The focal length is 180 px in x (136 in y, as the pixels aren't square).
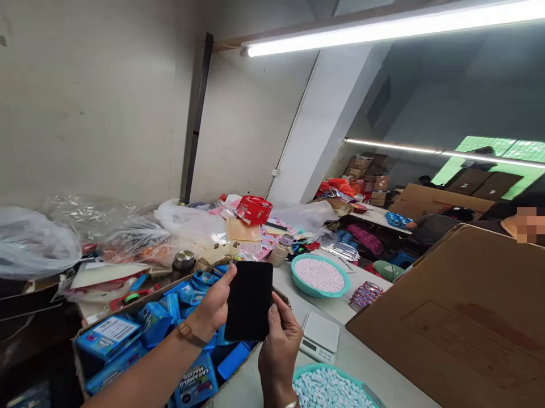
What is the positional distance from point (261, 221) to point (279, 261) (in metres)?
0.348

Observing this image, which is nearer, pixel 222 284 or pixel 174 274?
pixel 222 284

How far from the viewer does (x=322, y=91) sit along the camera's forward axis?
144.6 centimetres

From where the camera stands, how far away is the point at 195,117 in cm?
88.3

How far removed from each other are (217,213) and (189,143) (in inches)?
23.63

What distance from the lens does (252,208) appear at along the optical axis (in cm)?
114.1

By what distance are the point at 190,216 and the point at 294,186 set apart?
1191mm

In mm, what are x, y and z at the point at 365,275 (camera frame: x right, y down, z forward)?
(590, 607, 1173)

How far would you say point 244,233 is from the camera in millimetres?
1125

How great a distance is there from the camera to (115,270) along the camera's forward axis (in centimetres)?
66.4

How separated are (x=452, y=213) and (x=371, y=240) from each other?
1.139 m

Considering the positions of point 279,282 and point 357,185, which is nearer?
point 279,282

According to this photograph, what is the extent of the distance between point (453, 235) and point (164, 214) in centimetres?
113.2

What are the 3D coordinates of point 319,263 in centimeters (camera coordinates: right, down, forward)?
(27.3, 47.0, 106.4)

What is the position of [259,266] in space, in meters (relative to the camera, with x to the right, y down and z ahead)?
(-0.031, 0.189, 0.402)

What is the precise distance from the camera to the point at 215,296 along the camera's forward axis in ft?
0.974

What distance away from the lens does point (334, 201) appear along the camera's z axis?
2.279m

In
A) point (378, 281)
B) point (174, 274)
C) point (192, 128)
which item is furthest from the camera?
point (378, 281)

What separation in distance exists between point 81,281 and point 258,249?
2.433 ft

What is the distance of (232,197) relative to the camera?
146.6 cm

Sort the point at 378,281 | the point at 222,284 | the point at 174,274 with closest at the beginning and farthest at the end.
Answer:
the point at 222,284 < the point at 174,274 < the point at 378,281

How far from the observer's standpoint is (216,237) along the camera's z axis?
0.968 meters

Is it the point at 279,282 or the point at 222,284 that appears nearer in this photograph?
the point at 222,284
